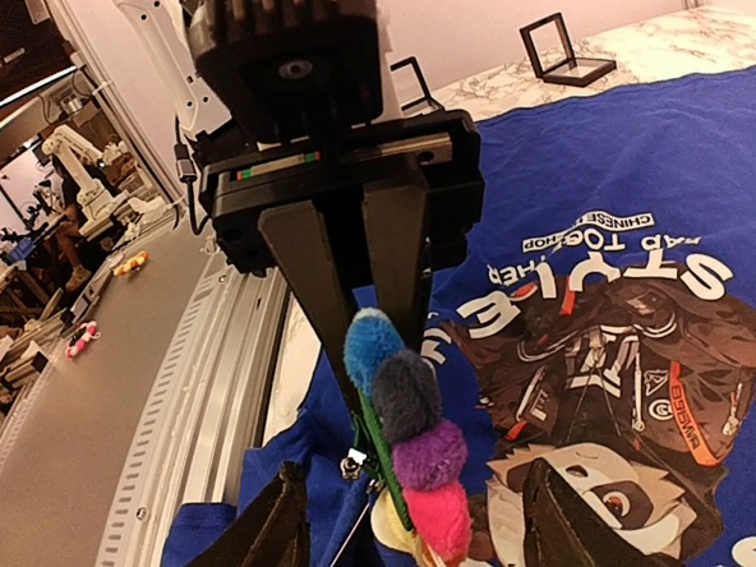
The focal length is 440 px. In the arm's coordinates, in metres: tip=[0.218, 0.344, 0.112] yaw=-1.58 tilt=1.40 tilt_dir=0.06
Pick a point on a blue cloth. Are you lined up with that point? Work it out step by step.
Blue cloth: at (678, 180)
Spot straight below the gripper: (486, 547)
Error right in the picture: about 0.168 m
Error up in the picture: about 0.202 m
Picture right, in the arm's axes = (cos(yaw), sin(yaw)) = (cos(-1.58), sin(-1.58)) = (-0.009, -1.000)
Picture up, in the arm's axes = (-sin(yaw), cos(yaw)) = (1.000, -0.009)
Move = error right * picture right + error up * picture up = 0.168 * (-0.009, -1.000) + 0.202 * (1.000, -0.009) = (0.200, -0.170) m
Goal = tip + move = (0.218, 0.344) + (0.200, -0.170) = (0.418, 0.174) m
Length of the move = sqrt(0.200^2 + (-0.170)^2) = 0.262 m
Lined up (within 0.02 m)? 0.262 >= 0.02, so no
